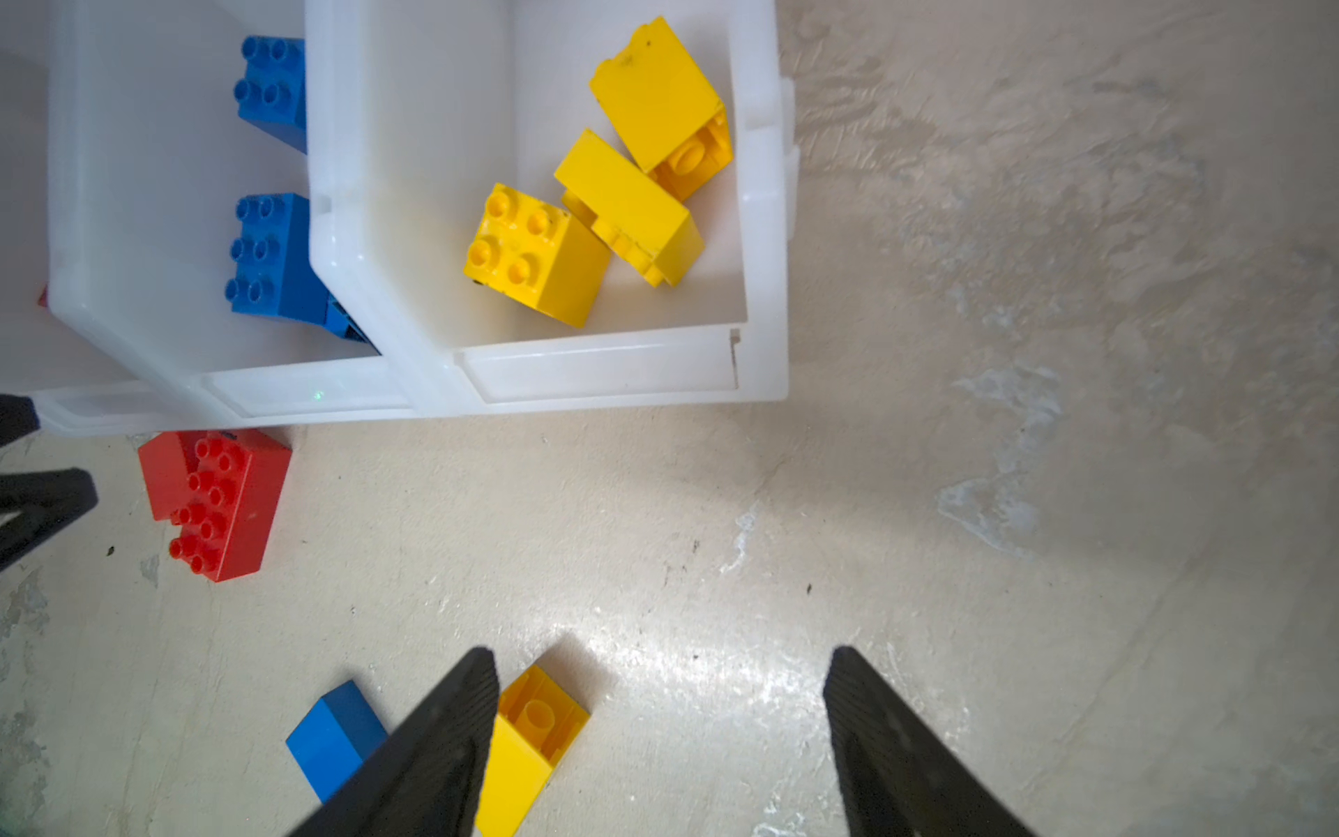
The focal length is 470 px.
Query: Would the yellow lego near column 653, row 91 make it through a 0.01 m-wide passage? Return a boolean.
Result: false
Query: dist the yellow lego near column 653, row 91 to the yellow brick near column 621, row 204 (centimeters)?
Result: About 3.6 cm, straight-line.
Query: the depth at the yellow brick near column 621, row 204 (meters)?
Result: Maybe 0.156 m.
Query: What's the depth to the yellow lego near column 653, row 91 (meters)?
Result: Depth: 0.154 m.
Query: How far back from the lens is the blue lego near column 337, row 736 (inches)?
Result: 8.2 in, roughly.
